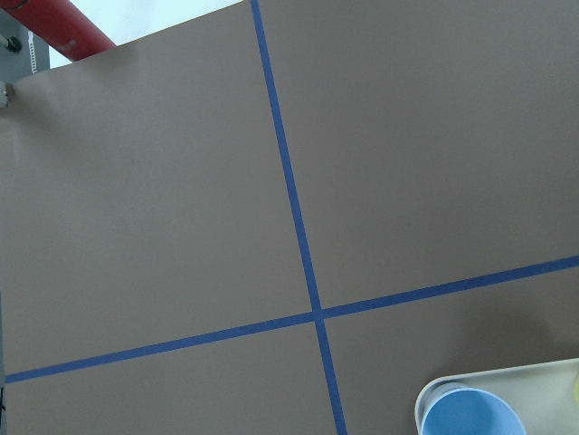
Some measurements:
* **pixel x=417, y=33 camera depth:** 47.6 cm
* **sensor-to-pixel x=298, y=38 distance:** 50.9 cm
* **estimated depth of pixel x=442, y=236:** 42.8 cm
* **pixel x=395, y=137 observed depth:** 45.9 cm
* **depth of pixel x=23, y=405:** 50.2 cm
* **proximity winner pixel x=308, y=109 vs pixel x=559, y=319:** Pixel x=559, y=319
